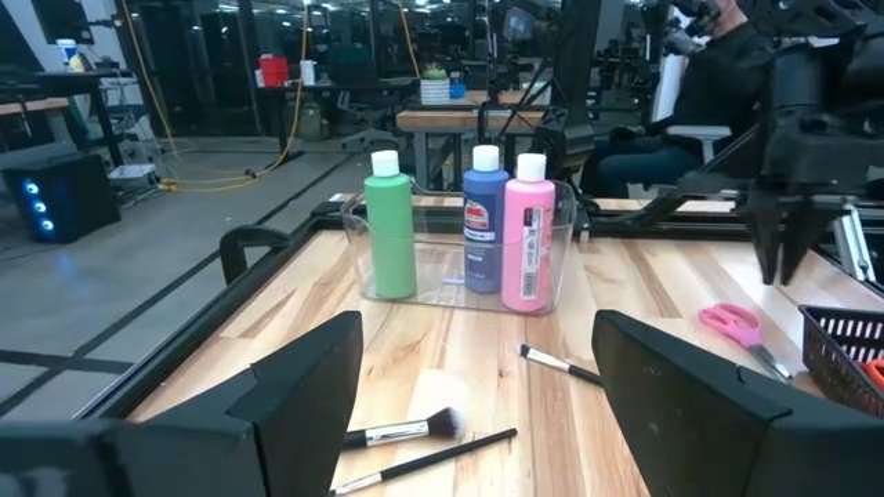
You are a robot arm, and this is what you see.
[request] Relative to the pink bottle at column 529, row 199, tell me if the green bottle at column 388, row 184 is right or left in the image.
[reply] left
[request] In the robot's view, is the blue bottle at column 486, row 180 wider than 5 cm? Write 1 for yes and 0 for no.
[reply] 0
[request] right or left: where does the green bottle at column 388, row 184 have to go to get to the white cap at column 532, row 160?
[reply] right
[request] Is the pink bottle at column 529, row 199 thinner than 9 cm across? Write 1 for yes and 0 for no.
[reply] 1
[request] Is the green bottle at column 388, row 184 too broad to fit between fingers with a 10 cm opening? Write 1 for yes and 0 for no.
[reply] 0
